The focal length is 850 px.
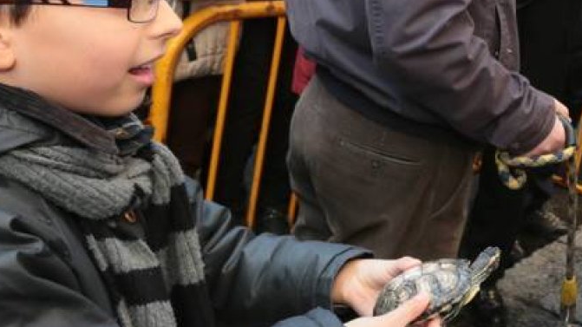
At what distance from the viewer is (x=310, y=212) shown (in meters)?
2.75

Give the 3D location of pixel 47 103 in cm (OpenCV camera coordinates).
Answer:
(-36, -9, 127)

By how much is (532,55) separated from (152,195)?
234cm

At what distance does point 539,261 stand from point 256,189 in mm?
1512

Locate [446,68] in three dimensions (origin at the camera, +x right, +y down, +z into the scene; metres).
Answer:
(0.39, -0.24, 2.14)

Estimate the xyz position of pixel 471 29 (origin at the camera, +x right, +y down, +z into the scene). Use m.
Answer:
(0.46, -0.34, 2.16)

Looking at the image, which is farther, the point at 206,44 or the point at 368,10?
the point at 206,44

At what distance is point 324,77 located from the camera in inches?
100

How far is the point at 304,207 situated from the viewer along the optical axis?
277cm

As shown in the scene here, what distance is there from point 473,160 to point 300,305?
3.82ft

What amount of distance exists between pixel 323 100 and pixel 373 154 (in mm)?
232

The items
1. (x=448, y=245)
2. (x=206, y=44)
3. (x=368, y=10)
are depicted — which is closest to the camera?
(x=368, y=10)

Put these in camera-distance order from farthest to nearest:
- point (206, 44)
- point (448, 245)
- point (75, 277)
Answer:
point (206, 44)
point (448, 245)
point (75, 277)

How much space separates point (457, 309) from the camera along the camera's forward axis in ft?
4.73

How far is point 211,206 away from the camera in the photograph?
1.78 metres

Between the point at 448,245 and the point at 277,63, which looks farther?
the point at 277,63

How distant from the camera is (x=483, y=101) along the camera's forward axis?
2233mm

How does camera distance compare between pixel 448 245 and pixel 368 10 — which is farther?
pixel 448 245

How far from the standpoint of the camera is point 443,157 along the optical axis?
250 cm

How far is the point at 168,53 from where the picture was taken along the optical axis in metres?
2.90

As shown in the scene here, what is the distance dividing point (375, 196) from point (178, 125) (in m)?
1.46

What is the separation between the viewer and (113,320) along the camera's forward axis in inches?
49.6

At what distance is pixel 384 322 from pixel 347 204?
3.81 feet
